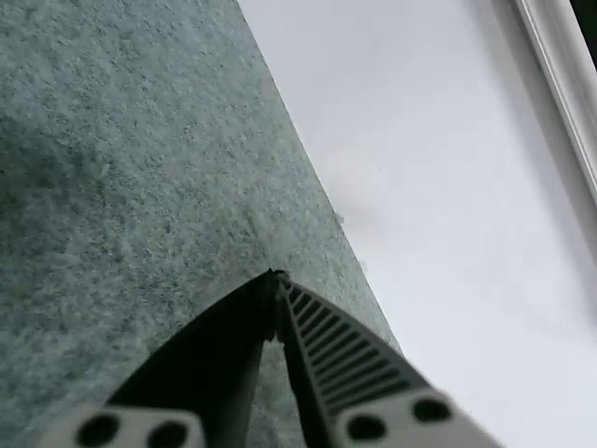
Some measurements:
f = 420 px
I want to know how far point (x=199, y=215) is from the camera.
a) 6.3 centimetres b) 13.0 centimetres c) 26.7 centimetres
c
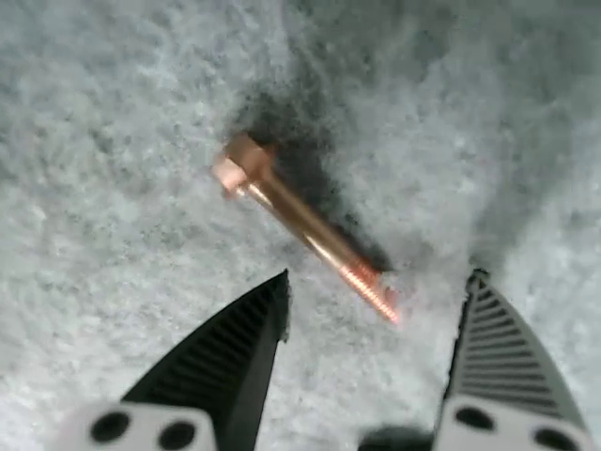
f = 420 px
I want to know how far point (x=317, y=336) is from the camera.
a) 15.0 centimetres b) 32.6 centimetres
a
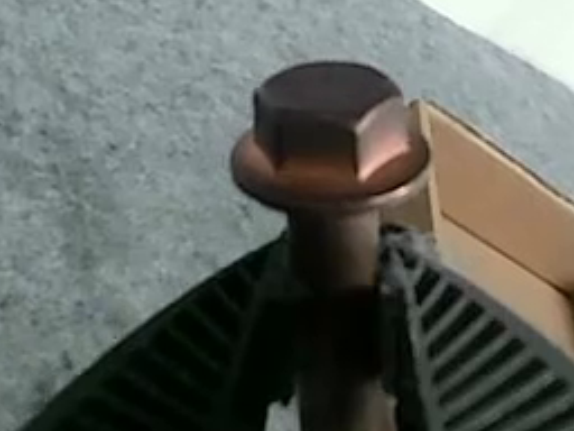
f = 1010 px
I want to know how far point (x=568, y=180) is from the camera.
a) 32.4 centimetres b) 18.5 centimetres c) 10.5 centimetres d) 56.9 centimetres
d
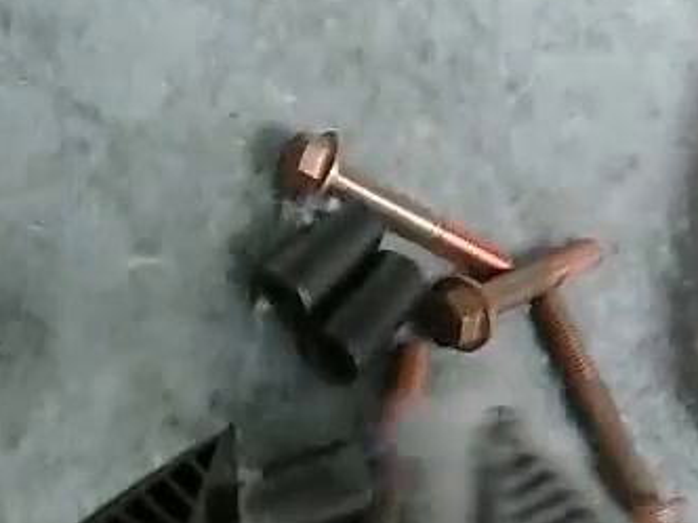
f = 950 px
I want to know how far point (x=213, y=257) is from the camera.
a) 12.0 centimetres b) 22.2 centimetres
b
